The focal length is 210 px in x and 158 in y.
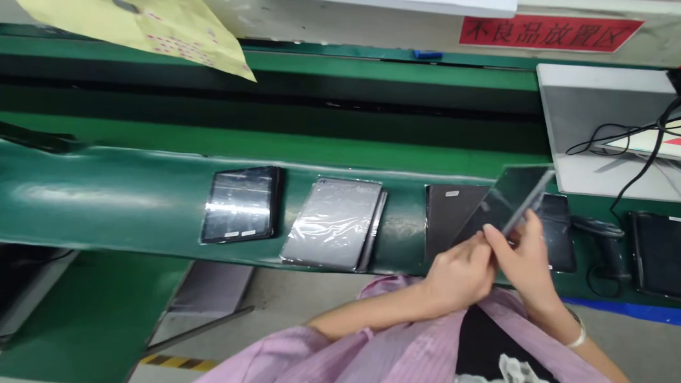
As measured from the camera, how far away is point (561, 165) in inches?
16.30

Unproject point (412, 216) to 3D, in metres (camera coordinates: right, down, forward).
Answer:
(0.182, 0.090, 0.519)

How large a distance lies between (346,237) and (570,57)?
0.499 meters

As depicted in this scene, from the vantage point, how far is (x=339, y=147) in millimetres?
662

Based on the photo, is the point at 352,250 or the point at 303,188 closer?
the point at 352,250

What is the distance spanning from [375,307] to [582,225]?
52.4cm

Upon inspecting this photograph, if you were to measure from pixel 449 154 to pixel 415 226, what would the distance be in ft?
0.999

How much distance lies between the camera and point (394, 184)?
1.820ft

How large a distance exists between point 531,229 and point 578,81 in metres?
0.903

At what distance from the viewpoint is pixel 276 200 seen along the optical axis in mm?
643

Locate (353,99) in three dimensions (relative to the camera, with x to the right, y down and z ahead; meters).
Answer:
(0.040, -0.417, 0.713)

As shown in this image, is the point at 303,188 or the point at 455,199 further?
the point at 303,188

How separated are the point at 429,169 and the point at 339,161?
0.264m

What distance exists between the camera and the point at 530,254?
181mm

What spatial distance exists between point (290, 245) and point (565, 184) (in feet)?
2.397

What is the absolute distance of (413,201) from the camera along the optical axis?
532mm

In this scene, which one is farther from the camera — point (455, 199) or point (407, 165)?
point (407, 165)

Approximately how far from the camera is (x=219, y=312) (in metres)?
1.363

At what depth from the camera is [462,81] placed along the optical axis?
0.615 m

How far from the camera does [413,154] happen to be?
58.5cm

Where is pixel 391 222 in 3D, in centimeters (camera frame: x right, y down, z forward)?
(12.9, 10.6, 53.6)
